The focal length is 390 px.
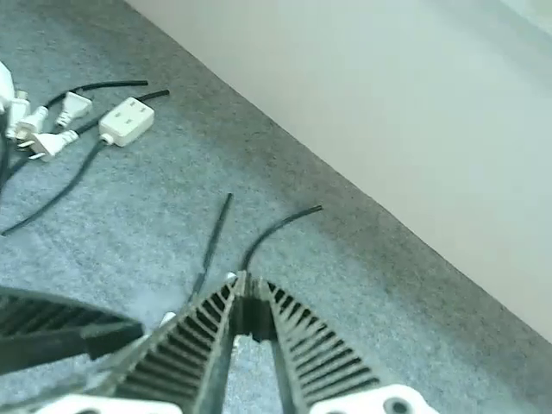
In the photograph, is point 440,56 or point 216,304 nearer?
point 216,304

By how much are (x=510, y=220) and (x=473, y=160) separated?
0.077 meters

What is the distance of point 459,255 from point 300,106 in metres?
0.257

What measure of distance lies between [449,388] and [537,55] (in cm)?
28.7

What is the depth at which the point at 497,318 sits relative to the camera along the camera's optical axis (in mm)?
415

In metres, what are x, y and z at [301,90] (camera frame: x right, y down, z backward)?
(0.016, -0.135, -0.450)

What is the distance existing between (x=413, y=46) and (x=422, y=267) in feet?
0.725

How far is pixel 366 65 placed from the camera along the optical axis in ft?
1.289

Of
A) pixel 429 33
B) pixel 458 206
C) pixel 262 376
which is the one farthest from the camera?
pixel 458 206

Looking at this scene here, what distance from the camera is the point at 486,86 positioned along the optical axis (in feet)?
1.130

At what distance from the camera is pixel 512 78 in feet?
1.079

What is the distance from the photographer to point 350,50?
1.286ft

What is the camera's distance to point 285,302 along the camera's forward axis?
10.7 cm

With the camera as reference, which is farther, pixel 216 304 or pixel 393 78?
pixel 393 78

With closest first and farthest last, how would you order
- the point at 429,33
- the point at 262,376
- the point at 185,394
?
the point at 185,394, the point at 262,376, the point at 429,33

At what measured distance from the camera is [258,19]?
0.424 meters

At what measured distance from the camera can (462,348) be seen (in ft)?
1.225

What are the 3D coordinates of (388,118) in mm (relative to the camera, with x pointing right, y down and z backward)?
(108, -95, -416)

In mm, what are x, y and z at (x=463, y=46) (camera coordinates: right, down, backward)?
(151, -138, -334)

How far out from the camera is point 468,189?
41.2cm

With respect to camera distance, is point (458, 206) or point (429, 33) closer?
point (429, 33)

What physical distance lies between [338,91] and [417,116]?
3.48 inches

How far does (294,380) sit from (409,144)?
0.378m
